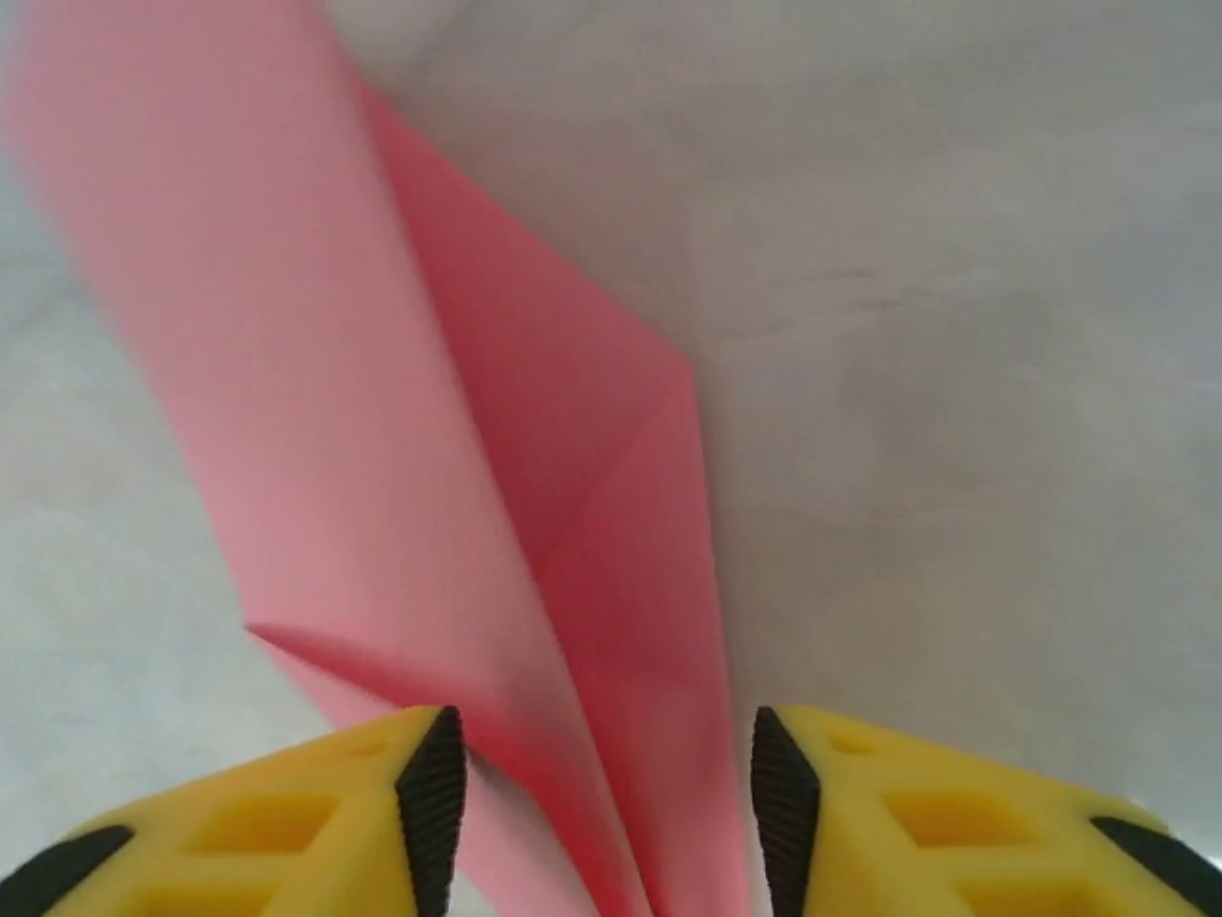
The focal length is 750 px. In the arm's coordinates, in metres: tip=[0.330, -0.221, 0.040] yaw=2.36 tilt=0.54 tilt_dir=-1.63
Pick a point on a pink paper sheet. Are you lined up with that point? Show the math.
Pink paper sheet: at (440, 440)
Where the gripper would land: (660, 685)
Error right in the picture: about -0.038 m
Error up in the picture: about 0.037 m
Picture right, in the arm's axes = (cos(yaw), sin(yaw)) = (cos(2.36), sin(2.36)) = (-0.710, 0.704)
Picture up, in the arm's axes = (-sin(yaw), cos(yaw)) = (-0.704, -0.710)
Move = error right * picture right + error up * picture up = -0.038 * (-0.710, 0.704) + 0.037 * (-0.704, -0.710) = (0.001, -0.053) m
Goal = tip + move = (0.330, -0.221) + (0.001, -0.053) = (0.331, -0.274) m
Length of the move = sqrt(0.001^2 + (-0.053)^2) = 0.053 m
Lined up (within 0.02 m)? 0.053 >= 0.02, so no
